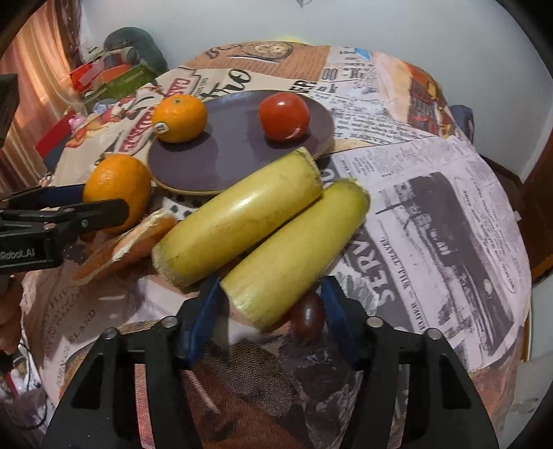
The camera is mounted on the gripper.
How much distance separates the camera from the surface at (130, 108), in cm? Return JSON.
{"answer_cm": 28.6}
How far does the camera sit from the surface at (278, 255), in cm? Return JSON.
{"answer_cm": 10.6}
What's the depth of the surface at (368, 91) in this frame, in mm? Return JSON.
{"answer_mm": 281}
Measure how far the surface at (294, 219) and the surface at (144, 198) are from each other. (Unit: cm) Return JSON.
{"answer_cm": 11.9}
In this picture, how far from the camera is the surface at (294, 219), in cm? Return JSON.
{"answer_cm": 12.2}
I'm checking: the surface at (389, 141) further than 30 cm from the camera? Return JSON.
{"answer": false}
